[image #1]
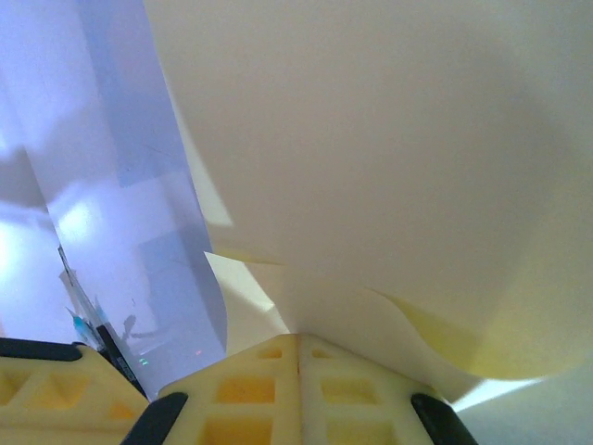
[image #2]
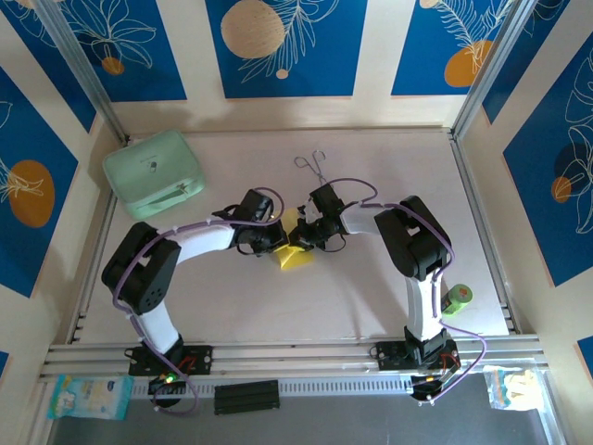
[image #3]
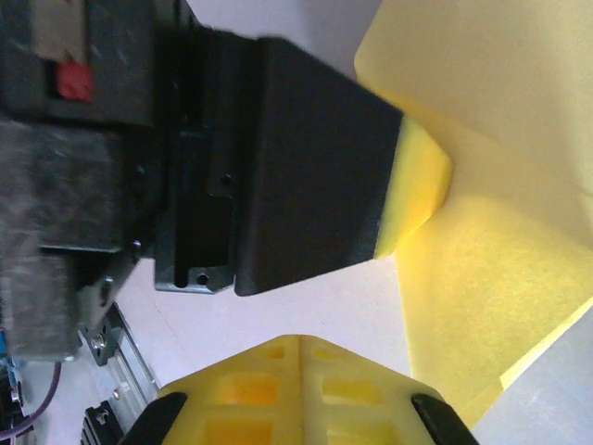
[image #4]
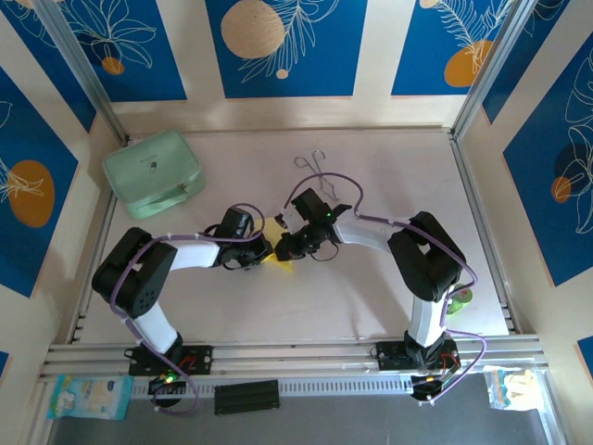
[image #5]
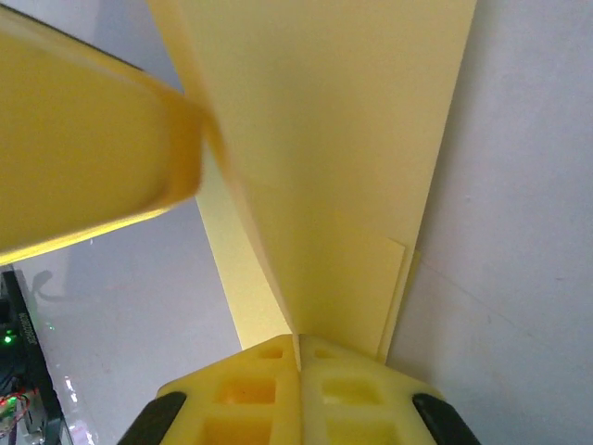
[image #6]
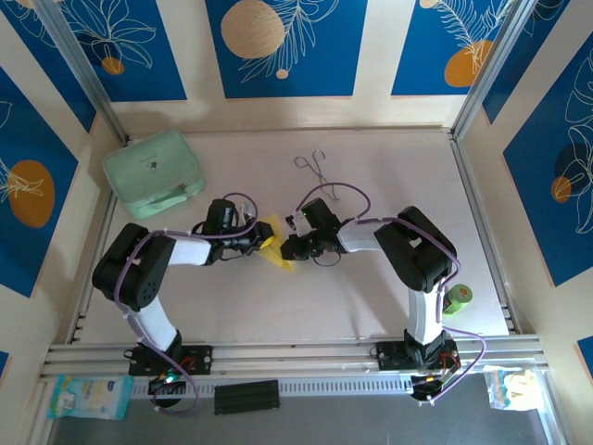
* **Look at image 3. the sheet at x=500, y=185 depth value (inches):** 4
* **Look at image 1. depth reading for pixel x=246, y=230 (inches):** 4
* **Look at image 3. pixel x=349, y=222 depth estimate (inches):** 3
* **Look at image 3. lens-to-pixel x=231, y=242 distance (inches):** 4
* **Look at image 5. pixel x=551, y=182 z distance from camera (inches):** 2
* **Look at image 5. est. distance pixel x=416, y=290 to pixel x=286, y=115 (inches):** 2
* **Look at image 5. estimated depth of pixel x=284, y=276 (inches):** 4
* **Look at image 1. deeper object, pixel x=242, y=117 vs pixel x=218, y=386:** pixel x=242, y=117
